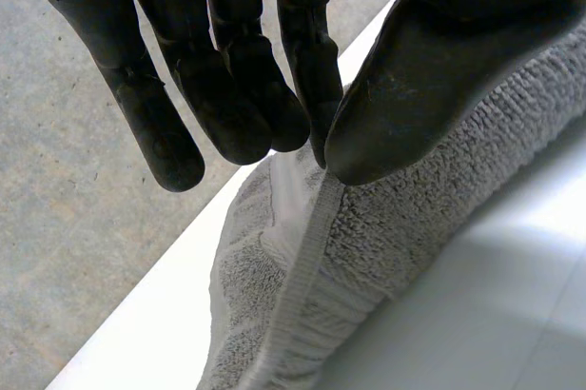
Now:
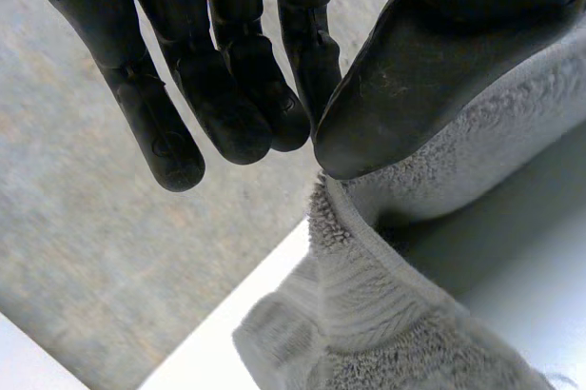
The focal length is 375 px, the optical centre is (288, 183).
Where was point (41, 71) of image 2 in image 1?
out of view
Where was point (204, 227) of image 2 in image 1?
[98, 218]
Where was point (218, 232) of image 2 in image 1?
[115, 221]
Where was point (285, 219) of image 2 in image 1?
[192, 200]
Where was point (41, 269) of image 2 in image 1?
out of view
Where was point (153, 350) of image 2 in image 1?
[52, 354]
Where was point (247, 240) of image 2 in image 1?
[150, 226]
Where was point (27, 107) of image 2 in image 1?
out of view
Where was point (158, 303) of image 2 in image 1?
[52, 305]
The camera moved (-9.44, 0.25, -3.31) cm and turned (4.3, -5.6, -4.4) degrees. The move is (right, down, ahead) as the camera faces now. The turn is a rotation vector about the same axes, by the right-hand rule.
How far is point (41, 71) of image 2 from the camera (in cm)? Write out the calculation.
Same point in image 1: out of view, so can't triangulate
Estimated depth: about 53.4 cm
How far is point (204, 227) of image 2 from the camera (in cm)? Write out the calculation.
Same point in image 1: (98, 218)
Lens distortion: small
Without the rotation = (98, 218) rotated by (-4.3, 5.6, 4.4) degrees = (138, 232)
Disparity in x = 138 - 204 = -66 px
Pixels from centre = 138 - 288 = -150 px
Depth = (focal length * move right - pixels from centre * move ahead) / disparity = (375 * (-9.44) - (-150) * (-3.31)) / (-66) = (-3540 - 496.5) / (-66) = -4036.5 / (-66) = 61.2 cm
